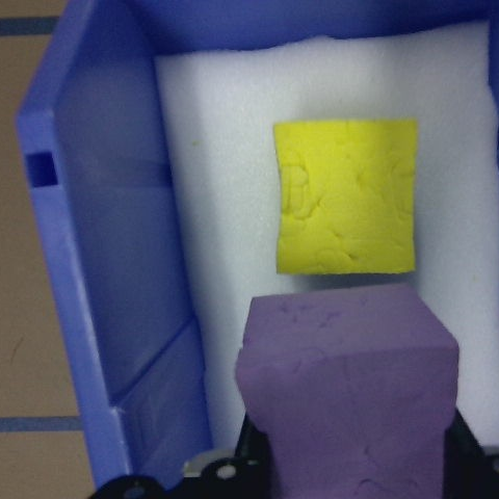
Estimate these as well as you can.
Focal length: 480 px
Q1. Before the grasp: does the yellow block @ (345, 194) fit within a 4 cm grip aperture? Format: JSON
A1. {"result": false}

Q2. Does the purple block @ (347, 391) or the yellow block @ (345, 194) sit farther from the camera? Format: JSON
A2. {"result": "yellow block"}

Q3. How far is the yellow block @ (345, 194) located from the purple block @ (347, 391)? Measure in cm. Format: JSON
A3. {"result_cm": 9.7}

